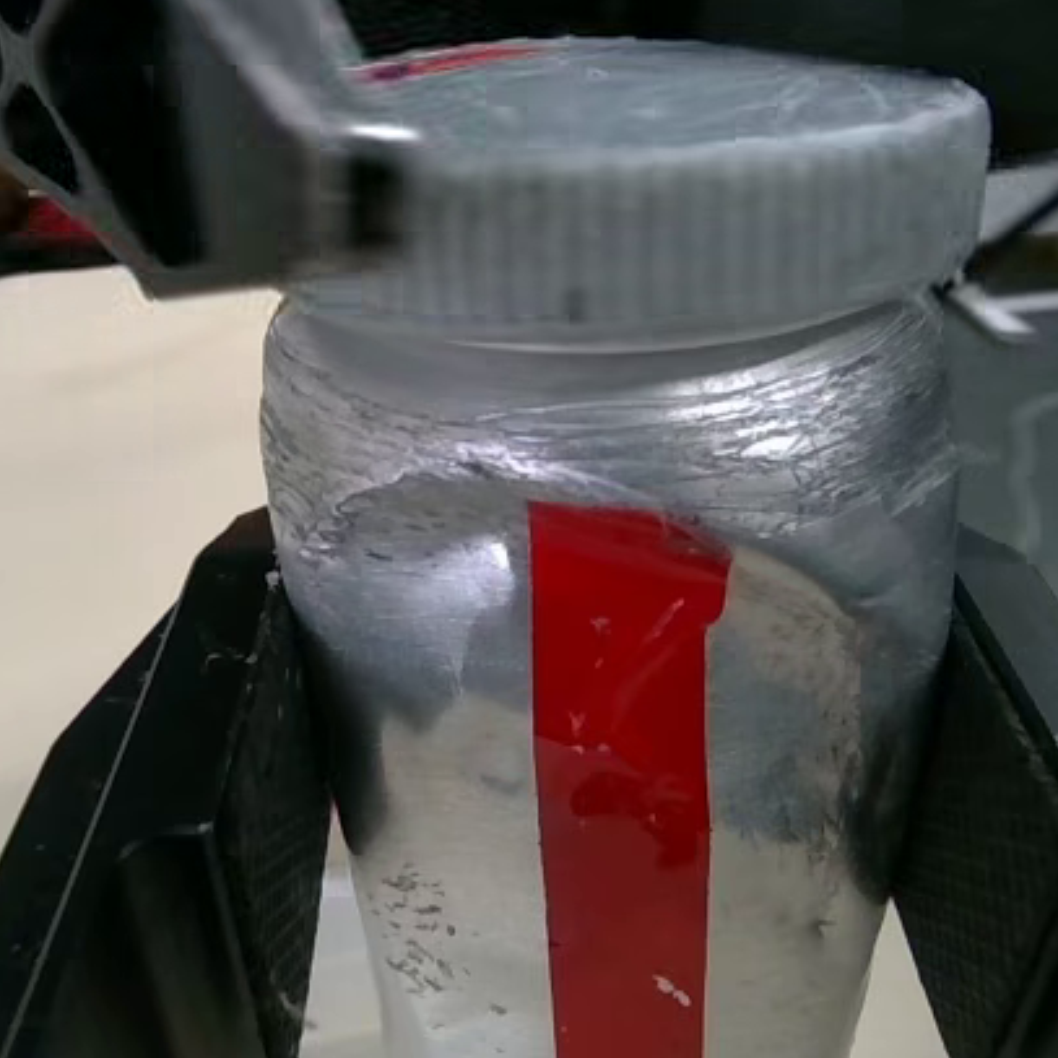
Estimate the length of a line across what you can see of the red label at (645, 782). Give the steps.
Physical size ≈ 1.1 cm
Edges: (536, 782), (708, 782)
Apparent size = 708 - 536 = 172 px
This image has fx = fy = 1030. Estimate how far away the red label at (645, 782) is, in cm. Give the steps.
Depth = focal length · physical size / apparent size = 1030 · 1.1 / 172 = 6.6 cm
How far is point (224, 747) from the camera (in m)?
0.063
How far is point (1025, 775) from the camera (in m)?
0.060
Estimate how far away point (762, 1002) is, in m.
0.076
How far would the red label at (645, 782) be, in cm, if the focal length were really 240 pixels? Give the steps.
Depth = focal length · physical size / apparent size = 240 · 1.1 / 172 = 1.5 cm
